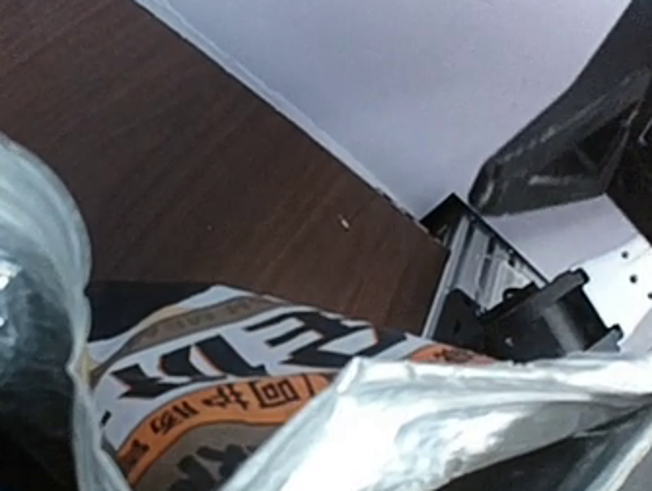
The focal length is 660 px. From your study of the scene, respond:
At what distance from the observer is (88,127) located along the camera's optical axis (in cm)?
46.6

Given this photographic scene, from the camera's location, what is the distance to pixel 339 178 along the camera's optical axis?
0.597m

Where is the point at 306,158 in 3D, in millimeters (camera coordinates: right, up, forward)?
(-17, 78, 586)

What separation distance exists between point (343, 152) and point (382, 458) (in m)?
0.593

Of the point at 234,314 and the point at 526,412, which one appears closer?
the point at 526,412

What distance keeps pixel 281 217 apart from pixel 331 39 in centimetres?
19.8

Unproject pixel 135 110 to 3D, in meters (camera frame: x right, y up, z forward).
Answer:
(-0.152, 0.109, 0.503)

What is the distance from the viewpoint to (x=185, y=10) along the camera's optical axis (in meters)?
0.639

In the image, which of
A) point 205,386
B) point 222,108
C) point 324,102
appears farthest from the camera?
point 324,102

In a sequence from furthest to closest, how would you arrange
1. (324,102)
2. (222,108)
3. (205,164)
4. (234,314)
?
(324,102)
(222,108)
(205,164)
(234,314)

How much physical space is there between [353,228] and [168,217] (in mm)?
173

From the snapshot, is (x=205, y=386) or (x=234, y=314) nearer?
(x=205, y=386)

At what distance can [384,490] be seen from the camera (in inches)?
4.10

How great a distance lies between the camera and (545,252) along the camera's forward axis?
0.687 meters

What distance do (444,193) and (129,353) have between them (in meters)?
0.538

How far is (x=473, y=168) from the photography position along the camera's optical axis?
0.645 m

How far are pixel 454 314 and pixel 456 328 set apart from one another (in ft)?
0.044

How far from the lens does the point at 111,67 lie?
20.20 inches

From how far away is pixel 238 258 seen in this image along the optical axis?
1.579 ft

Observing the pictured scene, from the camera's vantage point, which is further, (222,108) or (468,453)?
(222,108)

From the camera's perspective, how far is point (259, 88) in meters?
0.654

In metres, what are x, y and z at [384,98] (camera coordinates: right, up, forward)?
(0.058, 0.143, 0.630)

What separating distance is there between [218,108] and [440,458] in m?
0.487
